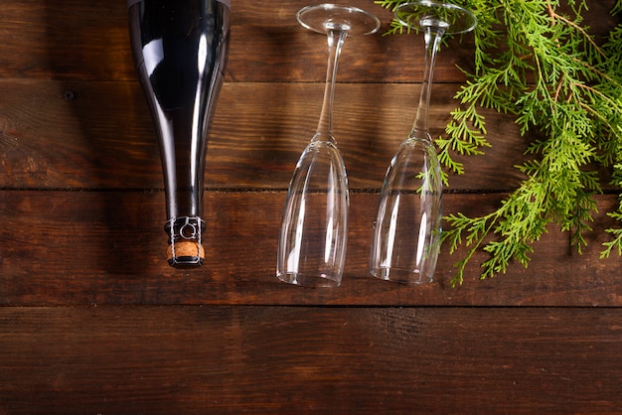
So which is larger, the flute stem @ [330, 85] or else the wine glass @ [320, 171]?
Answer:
The wine glass.
